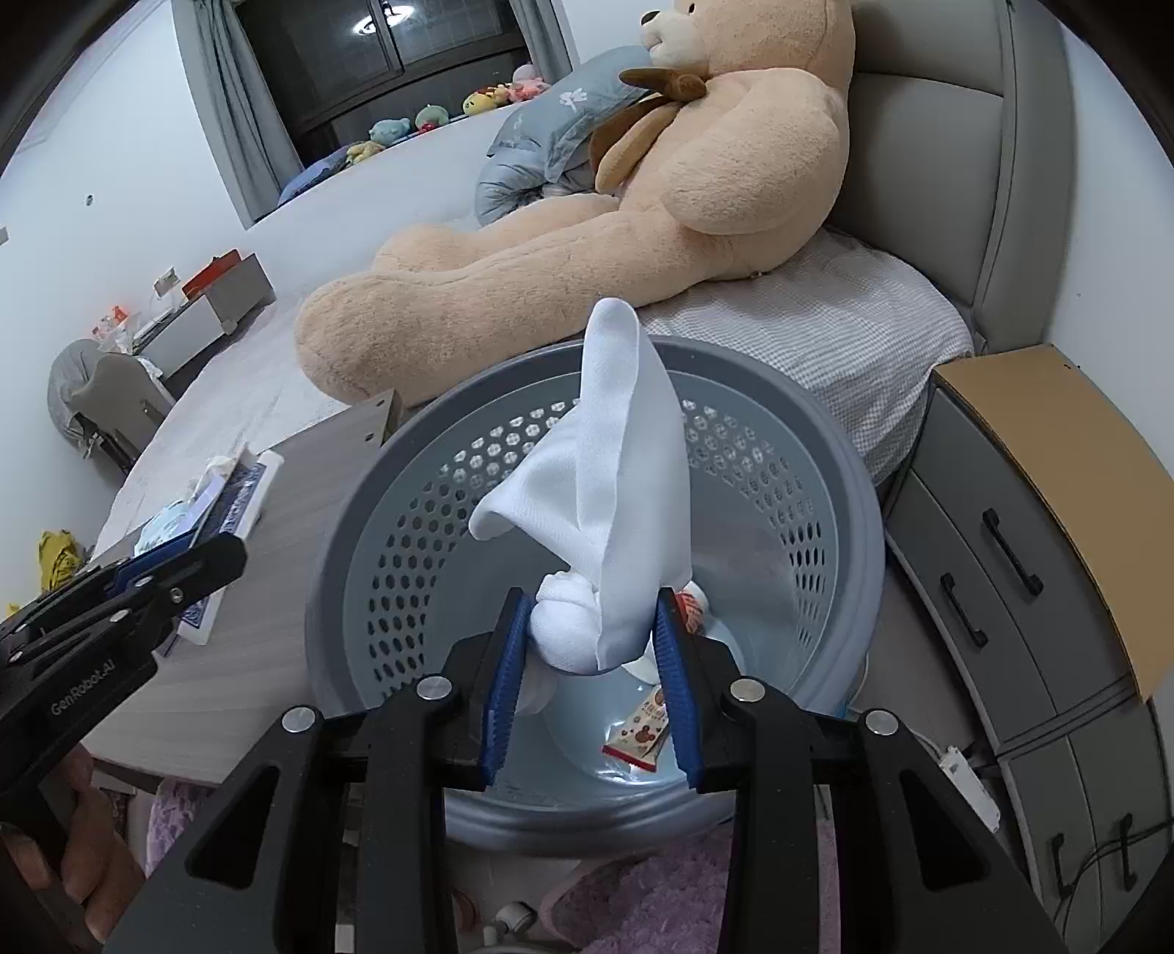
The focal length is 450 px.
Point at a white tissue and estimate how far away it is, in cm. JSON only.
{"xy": [601, 492], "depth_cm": 10.9}
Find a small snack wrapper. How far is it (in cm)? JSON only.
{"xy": [637, 740], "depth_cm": 32.8}
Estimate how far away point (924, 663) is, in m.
0.598
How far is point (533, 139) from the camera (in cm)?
79.4
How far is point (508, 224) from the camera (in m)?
0.661
